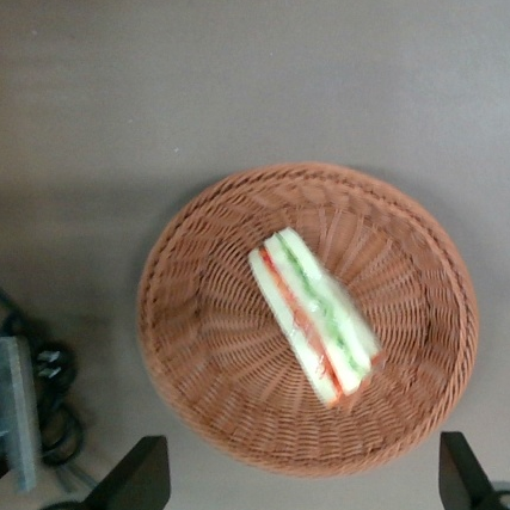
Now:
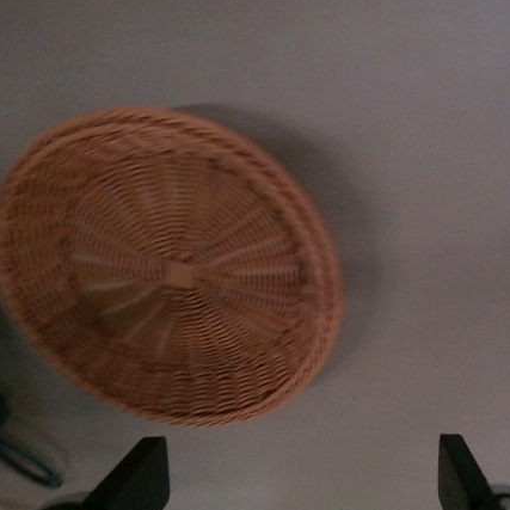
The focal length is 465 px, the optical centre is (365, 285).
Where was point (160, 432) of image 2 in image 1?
[237, 477]
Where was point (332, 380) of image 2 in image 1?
[426, 439]
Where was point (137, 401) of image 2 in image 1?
[241, 444]
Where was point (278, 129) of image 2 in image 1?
[431, 197]
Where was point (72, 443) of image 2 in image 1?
hidden
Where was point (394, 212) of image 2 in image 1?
out of view
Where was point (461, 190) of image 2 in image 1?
out of view
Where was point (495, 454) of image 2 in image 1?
out of view
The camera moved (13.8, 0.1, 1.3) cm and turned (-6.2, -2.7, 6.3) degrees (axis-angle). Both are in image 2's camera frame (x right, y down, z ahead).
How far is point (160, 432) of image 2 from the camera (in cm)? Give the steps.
Match in image 1: (237, 477)
Lens distortion: small
With the camera's turn undone = (237, 477) rotated by (6.2, 2.7, -6.3) degrees = (283, 430)
Parallax in x = 283 − 160 = 123 px
Pixels from centre = 283 − 365 = -82 px
Depth = (focal length × move right − pixels from centre × move ahead) ÷ parallax = (465 × 13.8 − (-82) × 1.3) ÷ 123 = (6417 − (-106.6)) ÷ 123 = 6523.6 ÷ 123 = 53.0 cm
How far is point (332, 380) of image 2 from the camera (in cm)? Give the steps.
Match in image 1: (426, 439)
Lens distortion: small
With the camera's turn undone = (426, 439) rotated by (6.2, 2.7, -6.3) degrees = (460, 377)
Parallax in x = 460 − 332 = 128 px
Pixels from centre = 460 − 365 = 95 px
Depth = (focal length × move right − pixels from centre × move ahead) ÷ parallax = (465 × 13.8 − 95 × 1.3) ÷ 128 = (6417 − 123.5) ÷ 128 = 6293.5 ÷ 128 = 49.2 cm
